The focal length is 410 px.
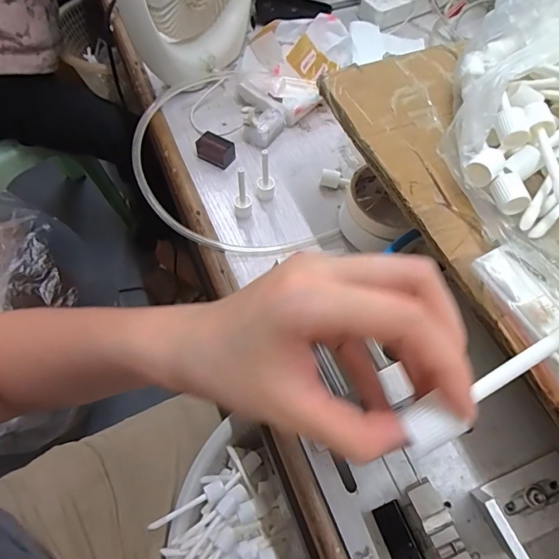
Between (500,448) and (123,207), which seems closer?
(500,448)

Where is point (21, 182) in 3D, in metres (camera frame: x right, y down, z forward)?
(-0.835, -0.318, 1.343)

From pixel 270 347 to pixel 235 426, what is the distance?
1.232ft

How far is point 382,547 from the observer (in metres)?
0.273

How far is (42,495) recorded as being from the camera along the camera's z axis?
0.410 meters

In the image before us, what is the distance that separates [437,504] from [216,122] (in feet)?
1.481

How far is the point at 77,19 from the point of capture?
933 millimetres

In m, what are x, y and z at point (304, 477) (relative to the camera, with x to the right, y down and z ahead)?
(0.019, 0.145, 0.305)

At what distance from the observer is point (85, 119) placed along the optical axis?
0.852 meters

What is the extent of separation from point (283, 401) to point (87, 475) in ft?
1.194

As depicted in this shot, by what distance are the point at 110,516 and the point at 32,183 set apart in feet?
4.111

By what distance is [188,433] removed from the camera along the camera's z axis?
49.1 cm

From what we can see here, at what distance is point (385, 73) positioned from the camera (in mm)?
341

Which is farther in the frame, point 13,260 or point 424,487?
point 13,260

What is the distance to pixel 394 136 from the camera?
30.3 cm

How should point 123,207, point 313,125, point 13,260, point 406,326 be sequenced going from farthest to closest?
point 123,207 > point 13,260 > point 313,125 > point 406,326

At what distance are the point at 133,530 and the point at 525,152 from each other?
48.5 cm

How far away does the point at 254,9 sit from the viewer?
610 millimetres

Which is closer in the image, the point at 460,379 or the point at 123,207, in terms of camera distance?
the point at 460,379

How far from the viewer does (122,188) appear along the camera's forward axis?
1.296 m

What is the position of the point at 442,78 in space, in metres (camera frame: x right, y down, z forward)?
(0.138, -0.169, 0.336)

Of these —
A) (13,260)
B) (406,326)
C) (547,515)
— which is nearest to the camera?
(406,326)
